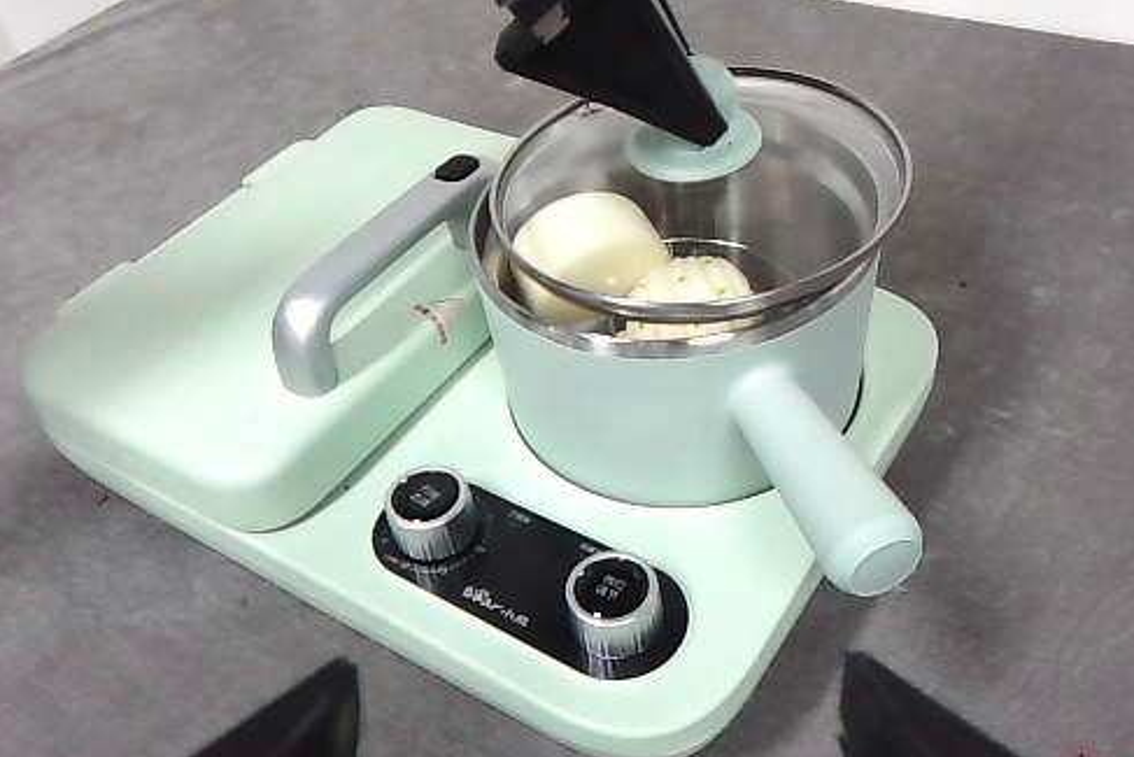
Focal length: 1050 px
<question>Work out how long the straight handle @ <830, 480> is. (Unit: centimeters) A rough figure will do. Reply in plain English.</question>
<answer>At its longest, the straight handle @ <830, 480> measures roughly 9 centimeters.</answer>
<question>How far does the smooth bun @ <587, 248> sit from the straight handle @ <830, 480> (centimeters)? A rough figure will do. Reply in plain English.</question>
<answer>The straight handle @ <830, 480> and the smooth bun @ <587, 248> are 15 centimeters apart.</answer>
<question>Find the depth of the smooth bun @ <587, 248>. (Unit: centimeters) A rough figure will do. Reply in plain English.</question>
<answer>From where the picture was taken, the smooth bun @ <587, 248> is about 41 centimeters away.</answer>
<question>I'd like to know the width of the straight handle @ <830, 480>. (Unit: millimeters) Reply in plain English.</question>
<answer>The width across the straight handle @ <830, 480> works out to 28 millimeters.</answer>
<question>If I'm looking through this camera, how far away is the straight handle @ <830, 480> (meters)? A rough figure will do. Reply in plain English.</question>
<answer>The straight handle @ <830, 480> sits 0.33 meters from the camera.</answer>
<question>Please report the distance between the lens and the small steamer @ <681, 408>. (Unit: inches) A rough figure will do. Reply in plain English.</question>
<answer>Relative to the camera, the small steamer @ <681, 408> sits at a depth of 14 inches.</answer>
